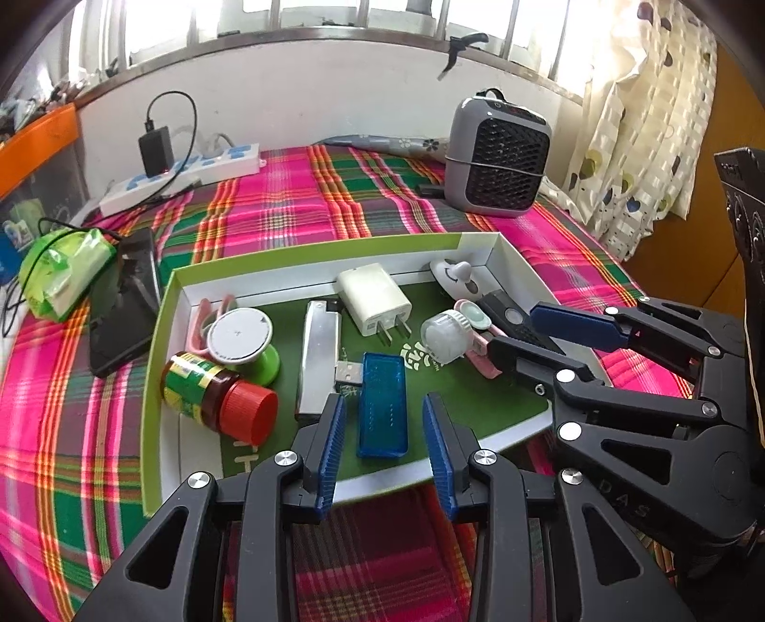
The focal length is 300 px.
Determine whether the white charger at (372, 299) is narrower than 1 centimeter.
no

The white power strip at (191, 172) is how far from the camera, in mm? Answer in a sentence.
Looking through the camera, the white power strip at (191, 172) is about 287 millimeters away.

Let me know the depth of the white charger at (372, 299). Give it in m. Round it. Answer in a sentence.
From the lens, the white charger at (372, 299) is about 0.17 meters away.

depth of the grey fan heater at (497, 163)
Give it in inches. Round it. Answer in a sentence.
From the lens, the grey fan heater at (497, 163) is about 10 inches away.

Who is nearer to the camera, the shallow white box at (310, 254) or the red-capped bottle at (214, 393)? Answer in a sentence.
Of the shallow white box at (310, 254) and the red-capped bottle at (214, 393), nearest the camera position is the red-capped bottle.

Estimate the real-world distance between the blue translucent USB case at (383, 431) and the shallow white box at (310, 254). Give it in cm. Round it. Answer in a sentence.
The blue translucent USB case at (383, 431) and the shallow white box at (310, 254) sit about 12 centimeters from each other.

